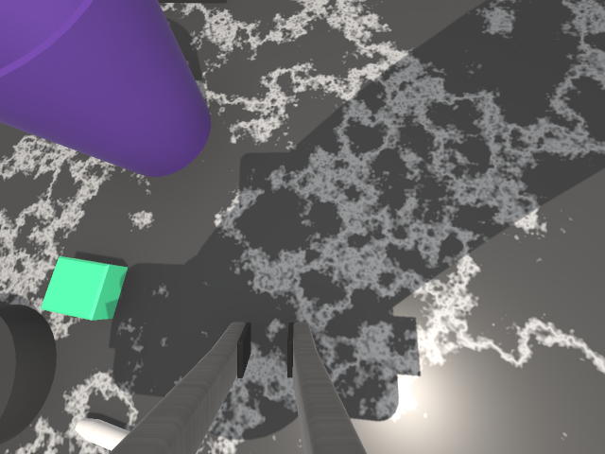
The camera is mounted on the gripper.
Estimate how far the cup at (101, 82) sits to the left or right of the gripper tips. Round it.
5 centimeters to the left
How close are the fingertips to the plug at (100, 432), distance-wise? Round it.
9 centimeters
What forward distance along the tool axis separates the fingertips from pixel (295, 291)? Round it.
1 centimeter
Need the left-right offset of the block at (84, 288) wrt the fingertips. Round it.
9 centimeters to the left
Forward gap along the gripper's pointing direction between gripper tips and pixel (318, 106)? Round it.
4 centimeters
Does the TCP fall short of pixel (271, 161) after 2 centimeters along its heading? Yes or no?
yes
